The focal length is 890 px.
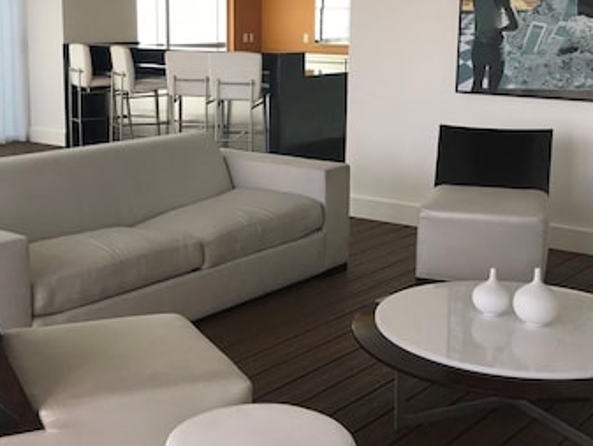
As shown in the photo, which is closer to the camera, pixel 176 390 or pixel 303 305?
pixel 176 390

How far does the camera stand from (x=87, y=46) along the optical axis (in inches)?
325

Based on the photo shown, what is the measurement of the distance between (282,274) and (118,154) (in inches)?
38.6

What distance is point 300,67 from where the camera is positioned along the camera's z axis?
770 centimetres

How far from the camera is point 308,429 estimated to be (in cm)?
193

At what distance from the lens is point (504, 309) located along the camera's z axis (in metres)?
2.92

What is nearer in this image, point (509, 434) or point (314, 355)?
point (509, 434)

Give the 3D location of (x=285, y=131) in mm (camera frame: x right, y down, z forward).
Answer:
(-92, -786, 7607)

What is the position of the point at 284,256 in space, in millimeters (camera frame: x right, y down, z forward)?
(-61, 161, 4327)

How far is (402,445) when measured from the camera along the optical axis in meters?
2.92

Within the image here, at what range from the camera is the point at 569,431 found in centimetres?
295

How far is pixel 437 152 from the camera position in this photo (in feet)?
17.5

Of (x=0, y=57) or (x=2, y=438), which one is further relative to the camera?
(x=0, y=57)

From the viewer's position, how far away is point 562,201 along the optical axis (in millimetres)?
5326

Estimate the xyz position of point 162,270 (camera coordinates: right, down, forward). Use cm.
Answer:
(-55, 20, 368)

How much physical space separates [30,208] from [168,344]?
4.98 feet

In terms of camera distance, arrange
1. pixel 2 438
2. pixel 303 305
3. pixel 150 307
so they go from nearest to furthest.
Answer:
pixel 2 438 < pixel 150 307 < pixel 303 305

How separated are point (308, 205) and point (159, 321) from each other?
6.31ft

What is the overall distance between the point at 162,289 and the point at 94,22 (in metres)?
5.84

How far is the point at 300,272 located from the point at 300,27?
9.52 meters

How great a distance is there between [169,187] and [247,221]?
527 mm

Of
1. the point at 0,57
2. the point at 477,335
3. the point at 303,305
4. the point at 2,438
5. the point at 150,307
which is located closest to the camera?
the point at 2,438

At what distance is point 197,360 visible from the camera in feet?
7.91
